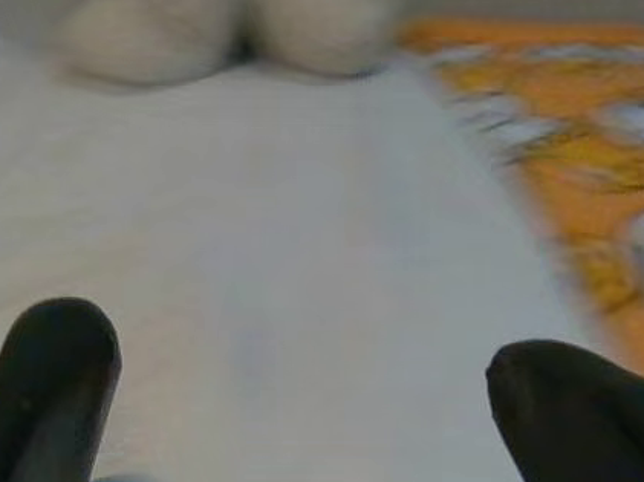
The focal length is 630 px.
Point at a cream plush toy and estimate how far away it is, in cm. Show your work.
Location: (165, 23)
Edge pixels: (75, 11), (398, 11)
Size in the image = 398 − 75 = 323 px
True size ≈ 44.3 cm
Depth = focal length × true size ÷ size in the image = 630 × 44.3 ÷ 323 = 86.4 cm
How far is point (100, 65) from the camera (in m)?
0.833
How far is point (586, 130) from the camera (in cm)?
68.6
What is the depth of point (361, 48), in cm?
83.3
